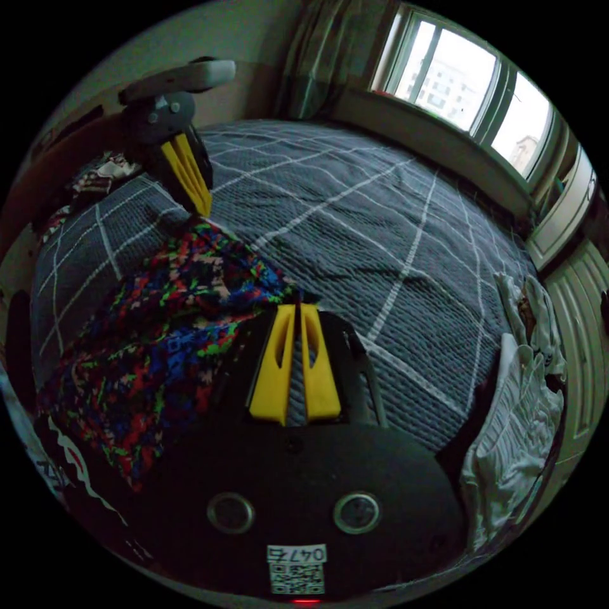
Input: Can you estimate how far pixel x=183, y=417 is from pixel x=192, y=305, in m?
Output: 0.105 meters
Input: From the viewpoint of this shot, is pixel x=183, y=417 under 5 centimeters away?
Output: nope
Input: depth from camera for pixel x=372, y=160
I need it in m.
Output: 0.519 meters
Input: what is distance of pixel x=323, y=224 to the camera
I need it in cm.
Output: 26.2 centimeters
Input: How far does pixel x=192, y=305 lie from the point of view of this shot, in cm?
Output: 15.3 centimeters
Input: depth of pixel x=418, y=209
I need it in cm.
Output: 37.9 centimeters
